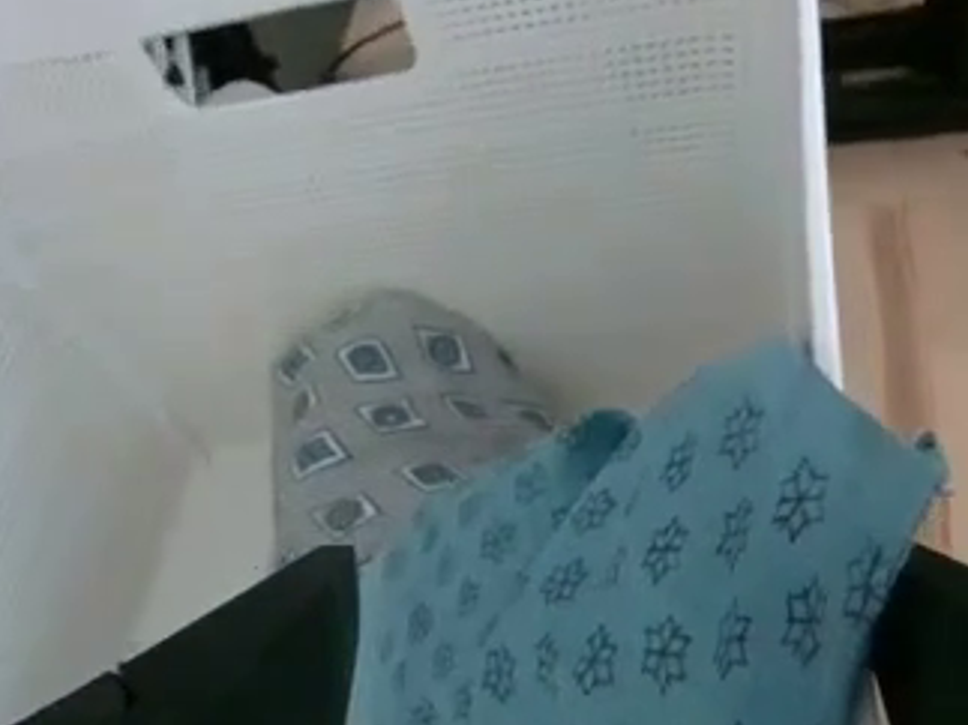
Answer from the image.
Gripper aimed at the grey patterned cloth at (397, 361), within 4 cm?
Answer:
No
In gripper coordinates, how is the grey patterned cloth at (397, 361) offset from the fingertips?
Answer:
6.0 cm to the left / 3.6 cm down / 21.6 cm forward
